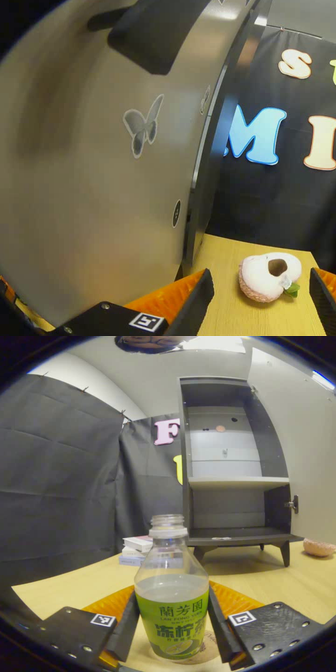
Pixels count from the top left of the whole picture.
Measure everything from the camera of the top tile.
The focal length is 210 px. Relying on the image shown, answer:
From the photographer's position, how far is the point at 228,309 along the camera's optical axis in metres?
0.37

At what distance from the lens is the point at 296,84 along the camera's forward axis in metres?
0.82

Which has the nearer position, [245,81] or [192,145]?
[192,145]

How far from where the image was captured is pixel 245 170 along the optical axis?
2.776ft

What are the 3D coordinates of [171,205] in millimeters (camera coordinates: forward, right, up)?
(272, 4, -57)

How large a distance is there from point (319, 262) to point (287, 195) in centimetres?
47.5

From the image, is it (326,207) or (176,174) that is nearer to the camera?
(176,174)

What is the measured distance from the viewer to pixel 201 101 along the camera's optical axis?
10.55 inches

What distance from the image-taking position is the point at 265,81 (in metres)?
0.87

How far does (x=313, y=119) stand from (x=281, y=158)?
0.30 m

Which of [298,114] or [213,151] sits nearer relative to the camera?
[213,151]

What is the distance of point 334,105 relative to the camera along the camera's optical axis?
2.421 feet

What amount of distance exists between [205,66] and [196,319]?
285mm

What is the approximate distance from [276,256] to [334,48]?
1.43m

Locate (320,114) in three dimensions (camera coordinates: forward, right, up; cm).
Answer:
(76.2, 72.1, 33.7)

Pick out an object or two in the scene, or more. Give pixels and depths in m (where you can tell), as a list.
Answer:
- dark handle (159, 22)
- pink round plush toy (267, 275): 0.385 m

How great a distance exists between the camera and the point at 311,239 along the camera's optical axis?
2.415 ft

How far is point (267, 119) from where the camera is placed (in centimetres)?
82.7
